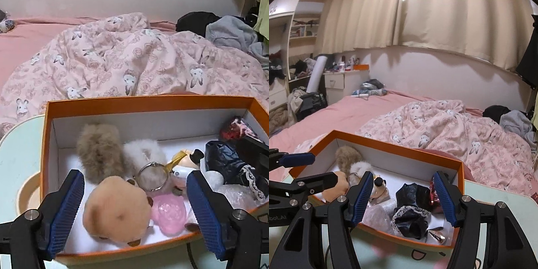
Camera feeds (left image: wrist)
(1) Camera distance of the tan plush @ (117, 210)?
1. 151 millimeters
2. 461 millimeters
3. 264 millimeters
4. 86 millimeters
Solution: 1
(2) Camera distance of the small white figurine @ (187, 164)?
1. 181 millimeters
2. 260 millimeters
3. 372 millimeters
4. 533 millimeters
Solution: 1
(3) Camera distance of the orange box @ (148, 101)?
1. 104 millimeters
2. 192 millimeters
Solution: 2
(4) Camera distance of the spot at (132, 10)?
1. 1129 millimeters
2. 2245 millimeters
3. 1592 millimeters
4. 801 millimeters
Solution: 1
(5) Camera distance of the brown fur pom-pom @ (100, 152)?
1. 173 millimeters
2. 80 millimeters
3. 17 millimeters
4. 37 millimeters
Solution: 1
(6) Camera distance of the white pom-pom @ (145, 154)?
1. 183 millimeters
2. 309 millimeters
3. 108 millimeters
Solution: 1
